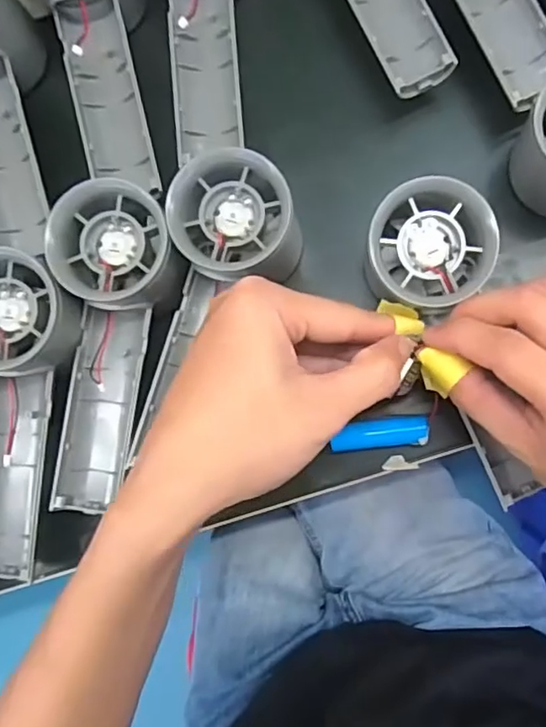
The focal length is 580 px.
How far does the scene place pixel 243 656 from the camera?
44.2 cm

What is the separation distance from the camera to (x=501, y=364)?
8.51 inches

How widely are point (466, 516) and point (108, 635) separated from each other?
33.1 cm

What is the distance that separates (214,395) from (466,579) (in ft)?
1.075

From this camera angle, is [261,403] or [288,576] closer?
[261,403]

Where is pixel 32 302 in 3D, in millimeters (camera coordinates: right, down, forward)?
(-113, -29, 294)

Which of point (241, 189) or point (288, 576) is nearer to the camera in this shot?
point (241, 189)

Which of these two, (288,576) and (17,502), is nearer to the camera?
(17,502)

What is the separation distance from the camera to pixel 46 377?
306 millimetres

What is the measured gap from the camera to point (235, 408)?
21.4 centimetres

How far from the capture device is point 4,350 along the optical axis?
0.294 m

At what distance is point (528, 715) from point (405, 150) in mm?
374

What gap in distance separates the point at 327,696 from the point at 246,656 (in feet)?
0.304

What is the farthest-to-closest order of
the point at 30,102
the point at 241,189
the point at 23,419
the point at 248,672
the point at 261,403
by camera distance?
1. the point at 248,672
2. the point at 30,102
3. the point at 23,419
4. the point at 241,189
5. the point at 261,403

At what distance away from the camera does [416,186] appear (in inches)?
9.95

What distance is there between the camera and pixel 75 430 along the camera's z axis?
0.304 m

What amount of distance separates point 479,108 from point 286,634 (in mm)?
396

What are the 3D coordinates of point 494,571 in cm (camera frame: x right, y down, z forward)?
(18.2, 17.1, 45.3)

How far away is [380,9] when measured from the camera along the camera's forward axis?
0.301m

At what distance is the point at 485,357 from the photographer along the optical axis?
0.220 meters

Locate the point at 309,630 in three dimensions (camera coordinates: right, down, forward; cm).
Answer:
(3.0, 20.7, 44.3)

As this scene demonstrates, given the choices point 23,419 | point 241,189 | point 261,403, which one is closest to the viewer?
point 261,403
